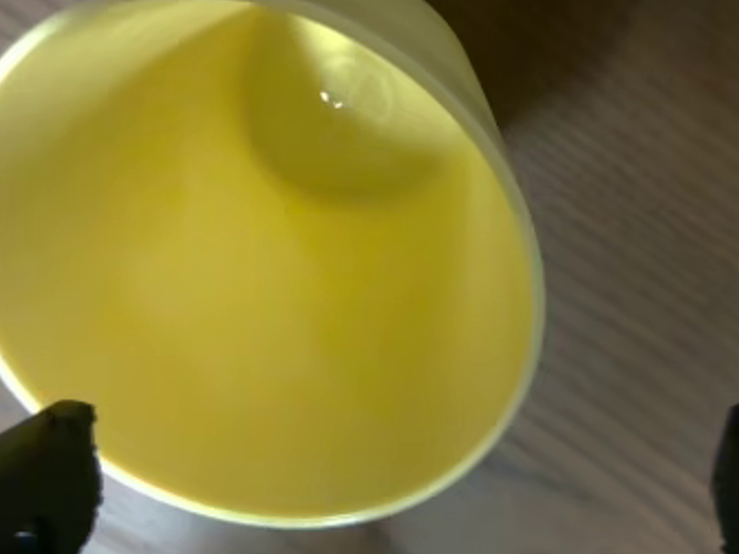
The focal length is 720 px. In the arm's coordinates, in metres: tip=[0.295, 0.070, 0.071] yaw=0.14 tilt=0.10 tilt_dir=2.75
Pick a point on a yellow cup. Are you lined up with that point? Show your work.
Yellow cup: pixel (298, 352)
Where the gripper would land: (418, 215)
Gap right in the image ≈ -0.018 m
Gap up in the image ≈ -0.007 m
Image right, in the arm's axes = (cos(yaw), sin(yaw)) = (cos(0.14), sin(0.14)) = (0.990, 0.140)
Image up, in the arm's axes = (-sin(yaw), cos(yaw)) = (-0.140, 0.990)
Move = gap right · image right + gap up · image up = -0.018 · (0.990, 0.140) + (-0.007) · (-0.140, 0.990) = (-0.017, -0.009) m
Target = tip + move = (0.295, 0.070) + (-0.017, -0.009) = (0.278, 0.061) m
Distance to move = √((-0.017)² + (-0.009)²) = 0.019 m
Lined up (within 0.02 m)? 0.019 < 0.02, so yes
